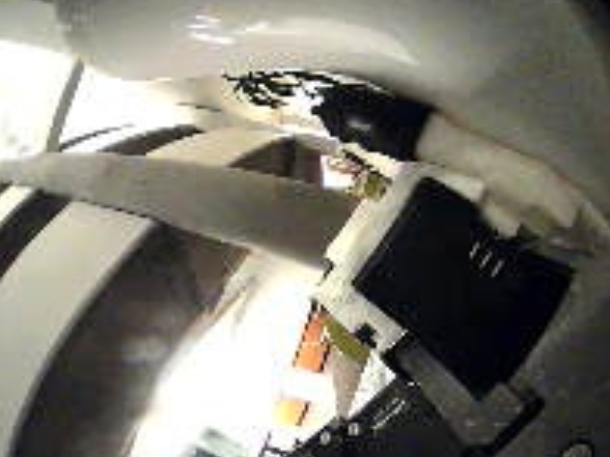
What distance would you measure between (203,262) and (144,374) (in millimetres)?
1533

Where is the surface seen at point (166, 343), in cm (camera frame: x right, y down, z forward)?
(-164.0, 134.4, 229.5)

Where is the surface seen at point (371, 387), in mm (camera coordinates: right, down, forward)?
(169, 359, 470)

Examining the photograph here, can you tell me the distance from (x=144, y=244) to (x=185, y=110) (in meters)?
4.884

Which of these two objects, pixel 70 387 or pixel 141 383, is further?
pixel 141 383

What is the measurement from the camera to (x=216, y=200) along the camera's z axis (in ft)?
5.807

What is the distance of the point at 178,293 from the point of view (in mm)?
2335

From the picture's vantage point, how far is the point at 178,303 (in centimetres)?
238.0

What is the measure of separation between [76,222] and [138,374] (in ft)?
5.866

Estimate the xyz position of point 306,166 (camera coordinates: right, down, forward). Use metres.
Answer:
(0.059, -1.511, 5.766)

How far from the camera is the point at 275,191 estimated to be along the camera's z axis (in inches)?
68.11

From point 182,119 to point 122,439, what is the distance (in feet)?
21.468

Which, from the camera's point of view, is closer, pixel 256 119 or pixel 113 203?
pixel 113 203

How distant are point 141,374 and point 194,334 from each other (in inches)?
40.53

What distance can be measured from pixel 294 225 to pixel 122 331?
1.775m

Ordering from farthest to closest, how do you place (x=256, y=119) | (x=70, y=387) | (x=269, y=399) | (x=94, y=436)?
1. (x=256, y=119)
2. (x=269, y=399)
3. (x=94, y=436)
4. (x=70, y=387)

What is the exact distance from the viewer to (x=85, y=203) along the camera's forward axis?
6.371ft

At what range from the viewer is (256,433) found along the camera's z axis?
3344mm

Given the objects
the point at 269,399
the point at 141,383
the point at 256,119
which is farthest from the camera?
the point at 256,119

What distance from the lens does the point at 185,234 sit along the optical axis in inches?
86.97

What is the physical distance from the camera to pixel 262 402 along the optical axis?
12.675 feet

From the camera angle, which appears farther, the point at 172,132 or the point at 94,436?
the point at 172,132

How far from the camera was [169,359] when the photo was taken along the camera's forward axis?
2416 millimetres
